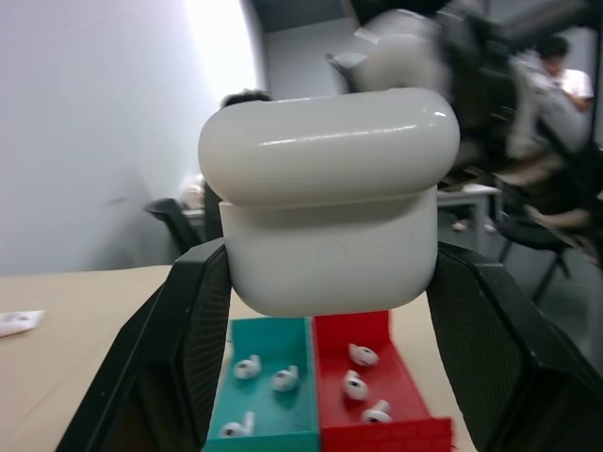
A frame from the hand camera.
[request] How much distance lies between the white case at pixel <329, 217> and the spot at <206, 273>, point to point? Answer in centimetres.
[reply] About 3.0 centimetres apart.
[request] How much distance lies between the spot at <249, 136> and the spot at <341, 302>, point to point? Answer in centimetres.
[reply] About 4.3 centimetres apart.
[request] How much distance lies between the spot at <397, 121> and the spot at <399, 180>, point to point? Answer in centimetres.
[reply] About 1.2 centimetres apart.
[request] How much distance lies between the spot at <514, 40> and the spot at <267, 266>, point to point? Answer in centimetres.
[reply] About 12.7 centimetres apart.
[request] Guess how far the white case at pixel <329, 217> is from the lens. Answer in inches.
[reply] I'd estimate 3.3 inches.
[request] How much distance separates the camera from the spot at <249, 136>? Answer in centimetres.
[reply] Approximately 7.3 centimetres.
